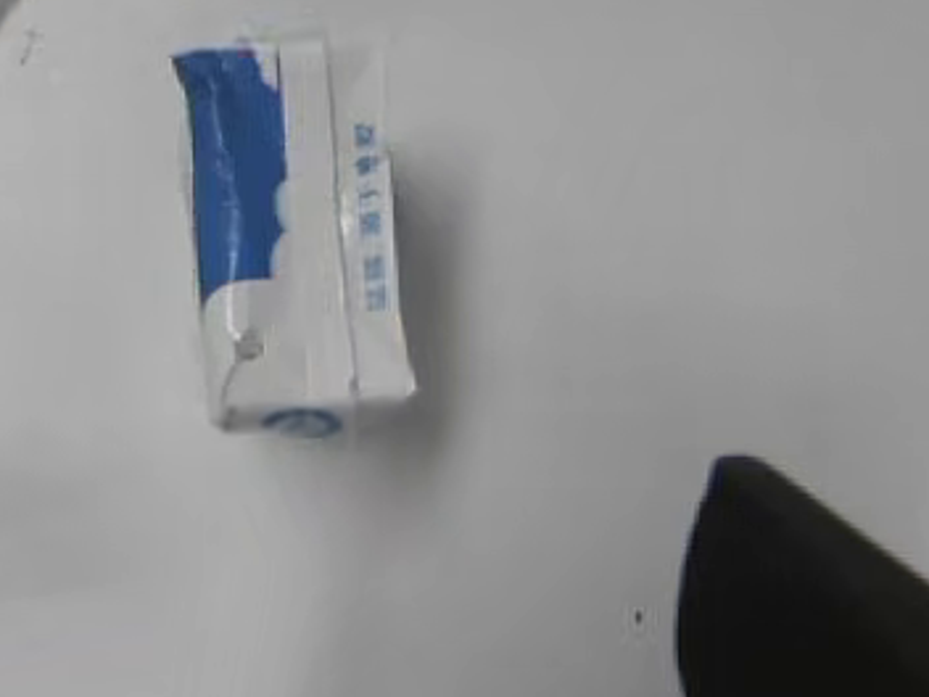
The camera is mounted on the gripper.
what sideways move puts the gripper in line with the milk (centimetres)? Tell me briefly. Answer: Just about 0.2 centimeters left.
